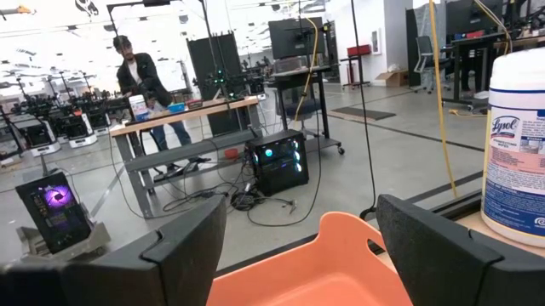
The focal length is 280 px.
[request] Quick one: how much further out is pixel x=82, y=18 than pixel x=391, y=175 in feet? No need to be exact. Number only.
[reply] 6
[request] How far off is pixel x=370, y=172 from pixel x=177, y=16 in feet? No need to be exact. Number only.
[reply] 11
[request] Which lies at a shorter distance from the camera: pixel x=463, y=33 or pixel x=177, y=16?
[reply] pixel x=463, y=33
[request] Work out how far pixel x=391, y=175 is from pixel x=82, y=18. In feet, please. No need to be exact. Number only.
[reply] 15
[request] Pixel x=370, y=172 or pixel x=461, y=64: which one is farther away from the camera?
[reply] pixel x=461, y=64
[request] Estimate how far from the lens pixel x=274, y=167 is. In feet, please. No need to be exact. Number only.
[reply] 7
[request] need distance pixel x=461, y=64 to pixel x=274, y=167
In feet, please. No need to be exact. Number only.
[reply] 10
